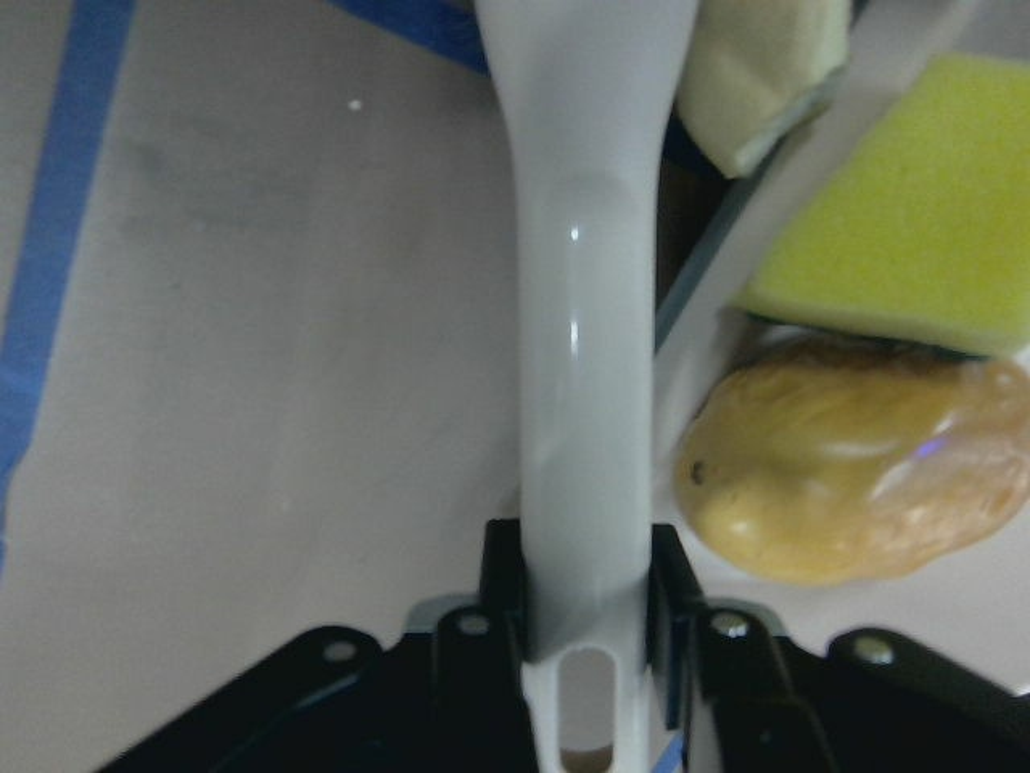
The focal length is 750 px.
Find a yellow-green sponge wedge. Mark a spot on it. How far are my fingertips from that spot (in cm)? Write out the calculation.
Where the fingertips would meet: pixel (582, 566), depth ~ 15.9 cm
Yellow-green sponge wedge: pixel (910, 248), depth ~ 15.3 cm
Ahead = object depth - fingertip depth = 15.3 - 15.9 = -0.6 cm
Right of the fingertips ~ 6.6 cm
Down from the fingertips ~ -6.6 cm
Straight-line distance = sqrt(ahead**2 + right**2 + down**2) = sqrt((-0.6)**2 + 6.6**2 + (-6.6)**2) = 9.4 cm
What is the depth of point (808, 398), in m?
0.171
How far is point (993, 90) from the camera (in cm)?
14.9
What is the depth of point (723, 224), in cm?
18.7
